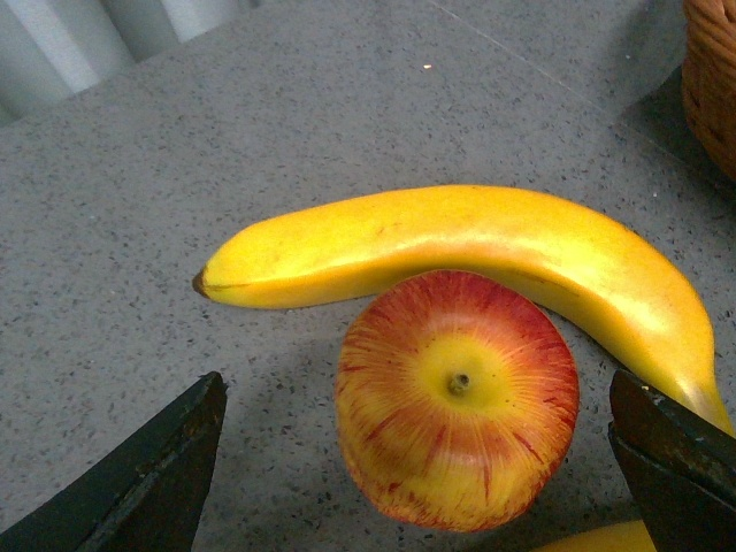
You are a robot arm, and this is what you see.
How far apart, point to point, are the surface at column 350, row 446 and the surface at column 729, row 152?
A) 0.108 meters
B) 0.057 meters
C) 0.030 meters
D) 0.203 meters
Answer:
D
How much further from the lens than the surface at column 350, row 446 is the surface at column 331, row 528?
A) 0.120 meters
B) 0.058 meters
C) 0.083 meters
D) 0.041 meters
Answer:
D
Depth reading at the surface at column 491, row 192?
A) 0.288 meters
B) 0.100 meters
C) 0.170 meters
Answer:
C
Estimate, in the real 3D scene, the distance from the surface at column 491, row 192 to the surface at column 345, row 96.
A) 0.514 meters
B) 1.032 meters
C) 0.256 meters
D) 0.128 meters
Answer:
D
Please tell me whether the surface at column 327, row 438 or the surface at column 568, row 69 is farther from the camera.
A) the surface at column 327, row 438
B) the surface at column 568, row 69
Answer:
B
Between the surface at column 345, row 96 and the surface at column 729, row 152, which is nearer the lens?
A) the surface at column 345, row 96
B) the surface at column 729, row 152
Answer:
B
need distance the surface at column 331, row 528 to the surface at column 568, row 69
A) 0.500 meters
B) 0.133 meters
C) 0.258 meters
Answer:
C
